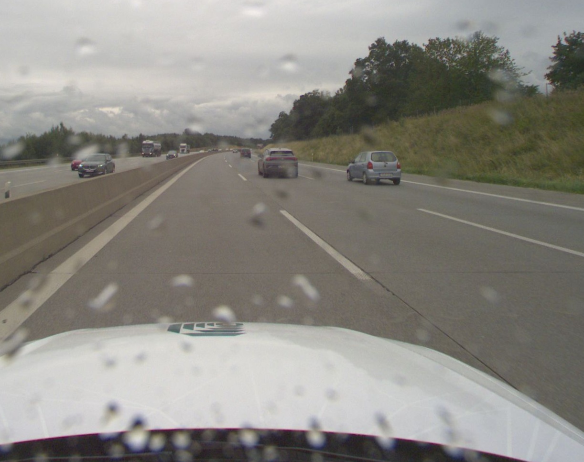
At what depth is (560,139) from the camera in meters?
26.4

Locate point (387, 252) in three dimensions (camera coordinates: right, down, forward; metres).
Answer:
(1.32, 0.27, 7.38)

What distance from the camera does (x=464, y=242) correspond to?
828 centimetres

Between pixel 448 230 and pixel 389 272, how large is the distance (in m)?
3.54

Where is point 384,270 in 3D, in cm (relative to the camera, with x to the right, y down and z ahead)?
(107, 44, 630)

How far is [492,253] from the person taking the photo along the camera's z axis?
7499 millimetres

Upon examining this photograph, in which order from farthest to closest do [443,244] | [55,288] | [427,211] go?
[427,211] → [443,244] → [55,288]

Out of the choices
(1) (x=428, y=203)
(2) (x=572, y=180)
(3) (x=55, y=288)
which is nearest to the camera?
(3) (x=55, y=288)

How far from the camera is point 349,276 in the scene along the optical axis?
237 inches

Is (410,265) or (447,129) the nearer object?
(410,265)

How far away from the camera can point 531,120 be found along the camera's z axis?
31.0 m

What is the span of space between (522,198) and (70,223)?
13283 mm

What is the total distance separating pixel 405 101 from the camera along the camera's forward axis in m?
77.8

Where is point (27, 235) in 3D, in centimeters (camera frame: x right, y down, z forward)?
(-352, 10, 573)

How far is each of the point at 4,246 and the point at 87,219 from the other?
342 centimetres

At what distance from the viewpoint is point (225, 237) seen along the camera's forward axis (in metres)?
8.20

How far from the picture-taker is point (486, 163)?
1200 inches

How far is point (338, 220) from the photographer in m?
10.4

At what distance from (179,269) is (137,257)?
912mm

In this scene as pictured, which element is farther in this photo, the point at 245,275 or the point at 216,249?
the point at 216,249

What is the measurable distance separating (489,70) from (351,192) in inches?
2160

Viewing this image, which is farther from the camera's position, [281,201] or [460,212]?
[281,201]

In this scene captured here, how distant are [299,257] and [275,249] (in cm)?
55
